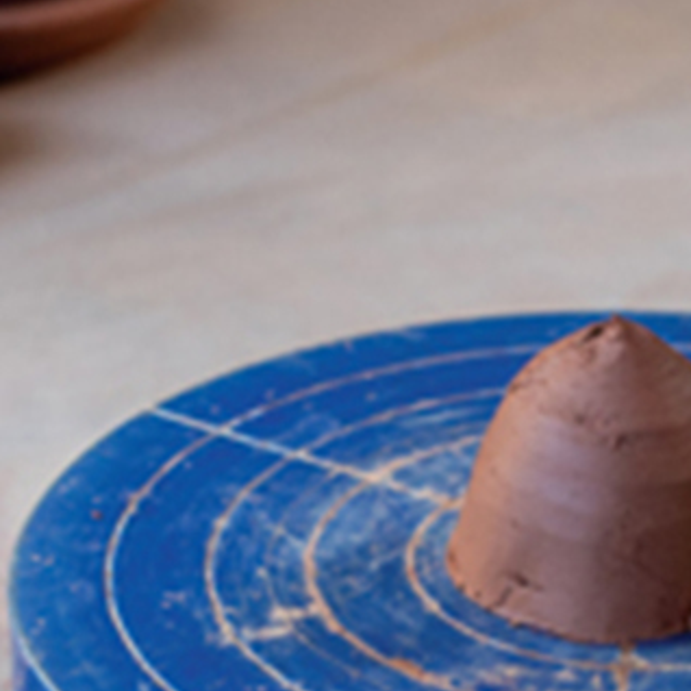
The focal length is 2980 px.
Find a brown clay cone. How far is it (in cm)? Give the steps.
Location: (592, 492)
Endpoints: (553, 631), (635, 327)
Apparent span = √((635 - 553)² + (631 - 327)²) = 315 px
Actual span ≈ 6.4 cm
Depth = focal length · actual span / apparent span = 2980 · 6.4 / 315 = 60.5 cm
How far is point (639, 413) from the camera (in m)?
0.606
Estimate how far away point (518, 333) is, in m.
0.731
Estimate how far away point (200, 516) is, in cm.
64.2
